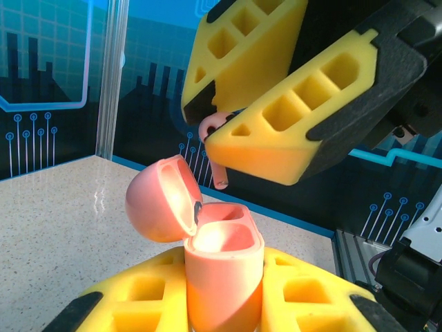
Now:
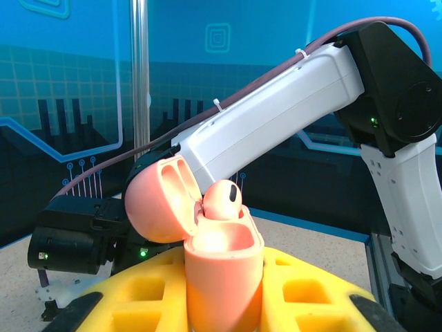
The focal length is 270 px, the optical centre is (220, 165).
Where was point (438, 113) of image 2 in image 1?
moved
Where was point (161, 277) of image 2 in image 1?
on the gripper
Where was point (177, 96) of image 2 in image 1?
[155, 60]
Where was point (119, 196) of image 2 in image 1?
[75, 163]
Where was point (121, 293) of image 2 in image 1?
on the gripper
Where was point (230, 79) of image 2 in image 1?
hidden
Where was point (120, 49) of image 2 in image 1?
out of view
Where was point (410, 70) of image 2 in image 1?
moved
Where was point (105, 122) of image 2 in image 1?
[68, 75]
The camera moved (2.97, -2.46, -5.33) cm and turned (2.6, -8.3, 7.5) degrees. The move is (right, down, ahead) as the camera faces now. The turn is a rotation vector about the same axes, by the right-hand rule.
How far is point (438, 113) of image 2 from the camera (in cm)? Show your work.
Match in image 1: it moved, so can't triangulate
Depth ≈ 24.7 cm
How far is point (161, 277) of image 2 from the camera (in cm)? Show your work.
Match in image 1: it moves with the camera, so can't triangulate
Depth ≈ 7.1 cm
